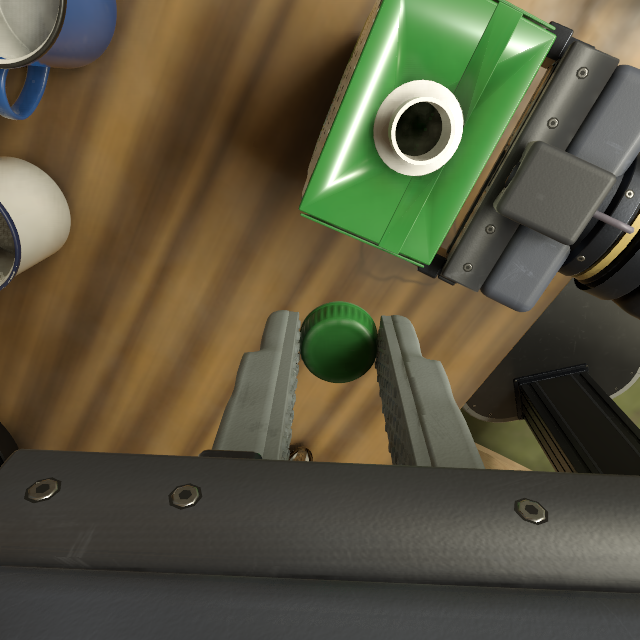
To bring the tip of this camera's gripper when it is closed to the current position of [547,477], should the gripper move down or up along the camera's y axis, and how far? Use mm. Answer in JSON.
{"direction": "down", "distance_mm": 19}

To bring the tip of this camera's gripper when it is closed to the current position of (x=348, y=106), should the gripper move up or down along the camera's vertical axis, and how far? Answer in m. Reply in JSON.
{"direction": "up", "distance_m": 0.082}

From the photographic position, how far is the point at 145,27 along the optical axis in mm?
323

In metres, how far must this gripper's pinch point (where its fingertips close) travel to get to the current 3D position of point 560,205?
0.110

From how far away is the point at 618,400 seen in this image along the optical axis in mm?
1523

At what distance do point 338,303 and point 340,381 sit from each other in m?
0.027

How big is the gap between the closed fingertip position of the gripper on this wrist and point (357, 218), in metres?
0.051

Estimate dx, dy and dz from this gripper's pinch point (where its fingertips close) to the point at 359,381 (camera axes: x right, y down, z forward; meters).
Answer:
(0.031, 0.052, 0.281)

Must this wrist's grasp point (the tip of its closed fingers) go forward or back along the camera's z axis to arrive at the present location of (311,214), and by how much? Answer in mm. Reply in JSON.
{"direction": "forward", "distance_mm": 20}

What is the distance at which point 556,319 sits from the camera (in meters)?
1.125

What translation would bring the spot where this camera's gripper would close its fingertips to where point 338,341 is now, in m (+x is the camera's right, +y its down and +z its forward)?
(0.000, 0.001, -0.010)

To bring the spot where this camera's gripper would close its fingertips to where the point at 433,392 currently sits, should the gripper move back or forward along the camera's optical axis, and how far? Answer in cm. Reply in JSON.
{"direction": "back", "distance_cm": 4.6}

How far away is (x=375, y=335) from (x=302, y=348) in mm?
24

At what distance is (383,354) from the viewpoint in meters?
0.145

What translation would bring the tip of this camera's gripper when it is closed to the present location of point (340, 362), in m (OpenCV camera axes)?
(0.000, 0.008, -0.007)

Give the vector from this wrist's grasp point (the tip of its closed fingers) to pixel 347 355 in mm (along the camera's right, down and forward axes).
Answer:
(3, 5, -8)

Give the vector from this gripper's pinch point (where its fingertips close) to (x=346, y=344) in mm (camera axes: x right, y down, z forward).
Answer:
(2, 2, -10)

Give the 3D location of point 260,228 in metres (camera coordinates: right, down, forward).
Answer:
(-0.048, -0.074, 0.382)

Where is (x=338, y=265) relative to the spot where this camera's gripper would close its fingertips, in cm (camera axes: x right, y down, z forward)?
(0.9, -5.2, 23.1)

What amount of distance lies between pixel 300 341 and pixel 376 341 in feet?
0.082
